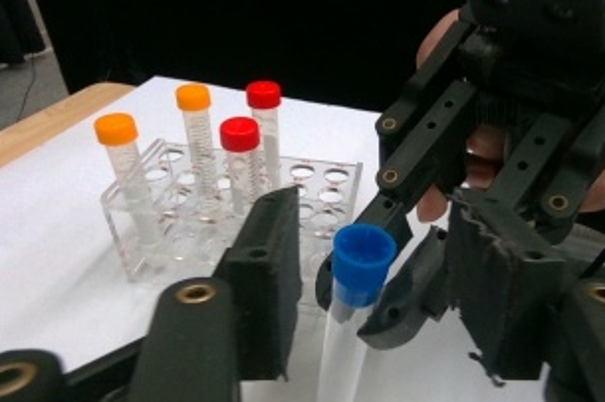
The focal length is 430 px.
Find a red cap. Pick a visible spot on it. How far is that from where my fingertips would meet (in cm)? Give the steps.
Where the fingertips would meet: at (371, 237), depth ≈ 11.4 cm
Red cap: at (241, 127), depth ≈ 22.8 cm
Forward = object depth − fingertip depth = 22.8 − 11.4 = 11.4 cm
Right of the fingertips ≈ -5.9 cm
Down from the fingertips ≈ -5.0 cm
Straight-line distance = √(forward² + right² + down²) = √(11.4² + (-5.9)² + (-5.0)²) = 13.8 cm
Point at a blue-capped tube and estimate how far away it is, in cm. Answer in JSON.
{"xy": [362, 244], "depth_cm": 11.7}
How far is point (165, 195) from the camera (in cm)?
27.9
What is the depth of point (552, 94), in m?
0.14
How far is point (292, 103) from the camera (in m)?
0.54
